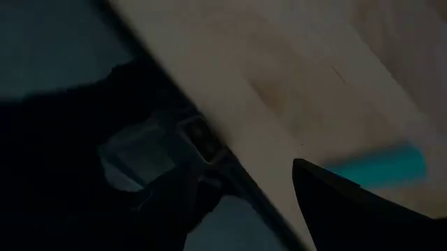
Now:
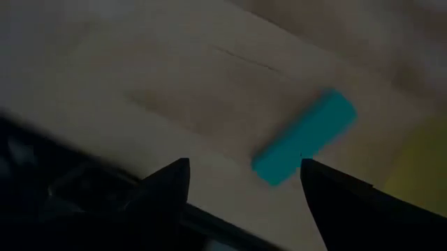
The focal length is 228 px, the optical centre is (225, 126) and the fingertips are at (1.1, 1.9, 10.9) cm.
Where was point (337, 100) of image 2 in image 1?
[414, 156]
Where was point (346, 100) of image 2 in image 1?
[420, 160]
